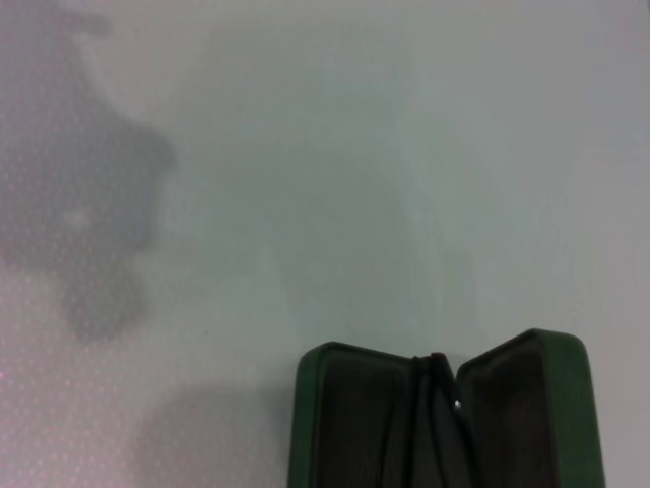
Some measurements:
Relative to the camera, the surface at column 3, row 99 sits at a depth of 0.192 m.
